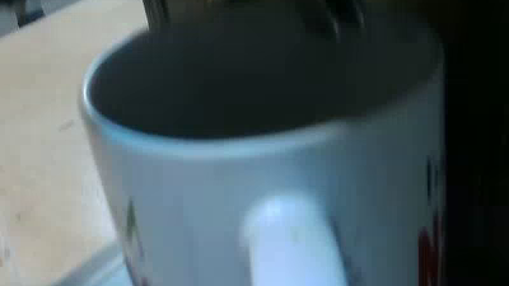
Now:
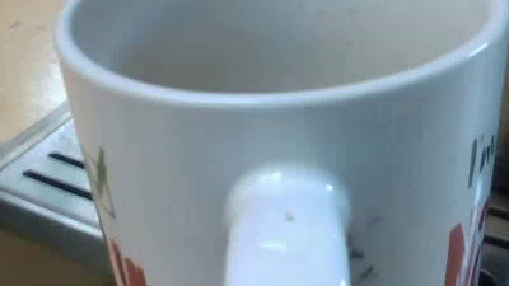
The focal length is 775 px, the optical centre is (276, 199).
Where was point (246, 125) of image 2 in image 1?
moved
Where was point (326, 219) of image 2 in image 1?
moved
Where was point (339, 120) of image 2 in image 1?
moved
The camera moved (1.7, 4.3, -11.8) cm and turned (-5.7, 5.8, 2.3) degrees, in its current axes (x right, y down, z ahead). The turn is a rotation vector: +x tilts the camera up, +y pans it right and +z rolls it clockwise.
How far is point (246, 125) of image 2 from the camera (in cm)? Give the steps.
Same point in image 1: it moved, so can't triangulate
Estimated depth ≈ 11.8 cm
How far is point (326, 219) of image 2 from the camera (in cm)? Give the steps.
Same point in image 1: it moved, so can't triangulate
Estimated depth ≈ 10.9 cm
